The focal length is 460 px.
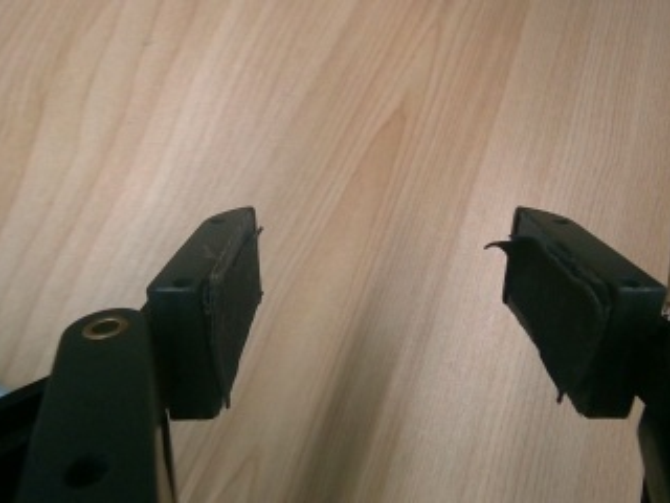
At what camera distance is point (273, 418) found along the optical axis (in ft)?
0.493

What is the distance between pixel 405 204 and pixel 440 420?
0.262 feet

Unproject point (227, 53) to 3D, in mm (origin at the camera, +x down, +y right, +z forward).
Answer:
(-85, -46, 197)

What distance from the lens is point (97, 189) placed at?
0.572 feet

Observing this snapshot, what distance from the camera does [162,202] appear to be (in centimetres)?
17.4

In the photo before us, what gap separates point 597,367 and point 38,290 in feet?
0.561

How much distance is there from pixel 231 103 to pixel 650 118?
0.183 meters

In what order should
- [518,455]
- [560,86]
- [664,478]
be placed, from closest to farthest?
[664,478], [518,455], [560,86]

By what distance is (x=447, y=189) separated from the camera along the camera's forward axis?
17.9cm

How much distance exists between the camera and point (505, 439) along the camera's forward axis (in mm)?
151

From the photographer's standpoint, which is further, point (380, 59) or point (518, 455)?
point (380, 59)

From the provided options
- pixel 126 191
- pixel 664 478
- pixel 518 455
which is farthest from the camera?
pixel 126 191

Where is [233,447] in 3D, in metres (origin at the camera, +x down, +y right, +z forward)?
(0.063, -0.032, 0.147)

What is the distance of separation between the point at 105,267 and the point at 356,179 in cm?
9.8

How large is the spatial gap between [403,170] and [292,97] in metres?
0.056

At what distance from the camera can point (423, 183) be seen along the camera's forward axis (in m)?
0.180

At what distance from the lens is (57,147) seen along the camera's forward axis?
0.179 m

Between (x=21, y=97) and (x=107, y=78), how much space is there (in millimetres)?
33

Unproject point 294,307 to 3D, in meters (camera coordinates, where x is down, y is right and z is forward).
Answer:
(0.020, -0.014, 0.162)

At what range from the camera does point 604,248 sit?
85 mm

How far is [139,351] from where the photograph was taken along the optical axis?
68mm

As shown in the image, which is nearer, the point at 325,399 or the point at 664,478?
the point at 664,478
